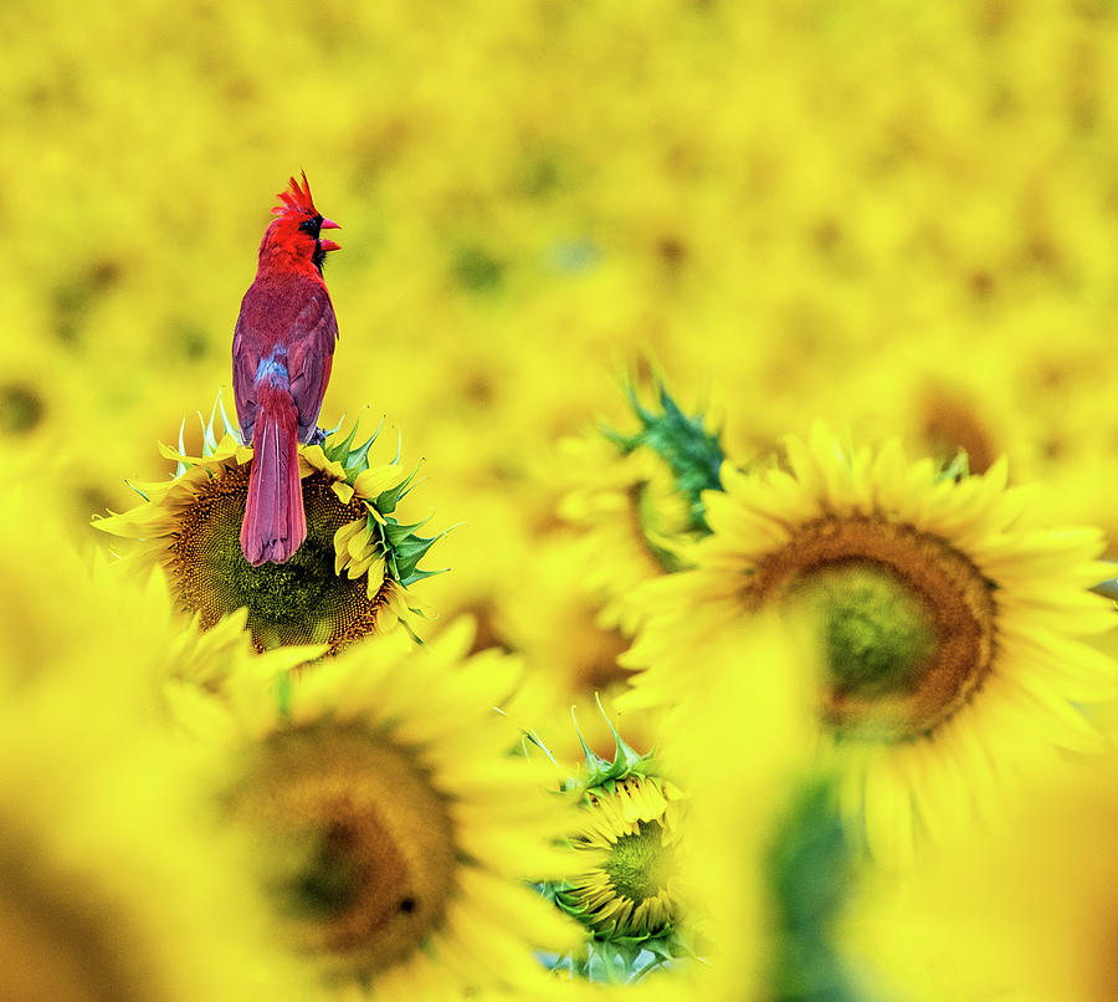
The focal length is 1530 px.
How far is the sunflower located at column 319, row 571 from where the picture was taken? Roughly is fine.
~82cm
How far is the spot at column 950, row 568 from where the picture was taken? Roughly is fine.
~82cm
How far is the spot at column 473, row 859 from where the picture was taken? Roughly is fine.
~58cm
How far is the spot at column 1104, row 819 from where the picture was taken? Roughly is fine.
~53cm
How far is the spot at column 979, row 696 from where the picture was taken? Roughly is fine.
~82cm
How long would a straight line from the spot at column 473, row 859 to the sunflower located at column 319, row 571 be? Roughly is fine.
~27cm
